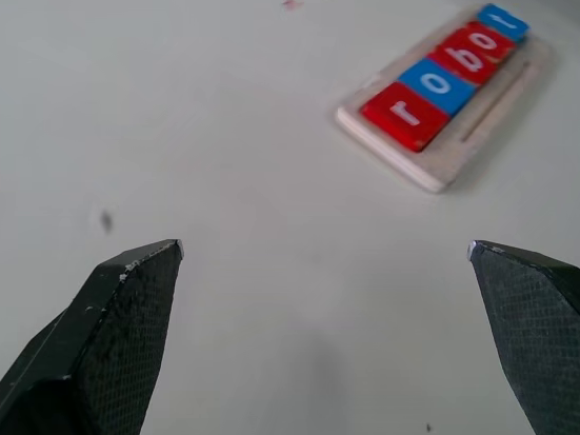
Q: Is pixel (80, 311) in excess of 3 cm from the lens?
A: yes
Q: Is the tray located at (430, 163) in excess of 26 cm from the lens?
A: no
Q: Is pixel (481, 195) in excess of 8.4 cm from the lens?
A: yes
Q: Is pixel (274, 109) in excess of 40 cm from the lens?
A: no
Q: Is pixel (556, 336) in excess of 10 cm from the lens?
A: no
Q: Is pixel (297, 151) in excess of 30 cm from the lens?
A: no
